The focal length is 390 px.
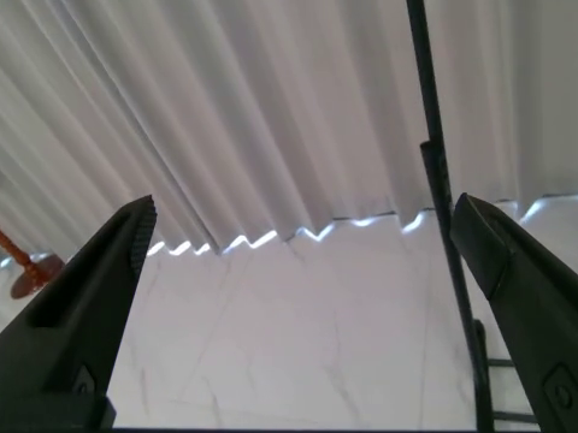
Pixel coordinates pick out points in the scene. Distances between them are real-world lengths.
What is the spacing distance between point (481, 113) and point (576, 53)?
283 mm

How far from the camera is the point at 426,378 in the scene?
1.10m

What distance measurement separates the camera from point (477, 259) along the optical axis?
20.2cm

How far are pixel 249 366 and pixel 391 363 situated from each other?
481 millimetres

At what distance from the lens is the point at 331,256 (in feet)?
5.33

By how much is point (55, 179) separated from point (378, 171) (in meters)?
1.67

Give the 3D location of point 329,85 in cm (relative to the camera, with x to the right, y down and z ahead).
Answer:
(13.8, -44.9, 134.9)

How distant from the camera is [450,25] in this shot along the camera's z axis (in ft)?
3.81

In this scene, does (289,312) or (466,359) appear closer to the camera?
(466,359)

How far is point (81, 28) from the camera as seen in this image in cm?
138.7

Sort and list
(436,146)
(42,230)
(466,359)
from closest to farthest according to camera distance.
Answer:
(436,146), (466,359), (42,230)

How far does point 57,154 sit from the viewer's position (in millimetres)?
1883

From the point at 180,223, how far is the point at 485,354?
140.2 centimetres

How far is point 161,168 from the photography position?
5.518 ft

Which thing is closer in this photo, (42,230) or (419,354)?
(419,354)

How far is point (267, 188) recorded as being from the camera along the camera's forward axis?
1.67 metres

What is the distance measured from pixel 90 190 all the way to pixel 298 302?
1.28m

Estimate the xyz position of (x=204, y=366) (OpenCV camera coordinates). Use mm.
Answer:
(-311, 550, 1411)

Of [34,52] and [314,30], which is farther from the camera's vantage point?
[34,52]

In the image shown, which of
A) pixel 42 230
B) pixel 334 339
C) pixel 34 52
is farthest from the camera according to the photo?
pixel 42 230

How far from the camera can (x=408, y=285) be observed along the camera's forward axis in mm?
1375

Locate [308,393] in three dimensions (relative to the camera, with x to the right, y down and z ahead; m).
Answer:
(0.060, 0.542, 1.187)

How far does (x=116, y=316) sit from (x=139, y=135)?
61.73 inches
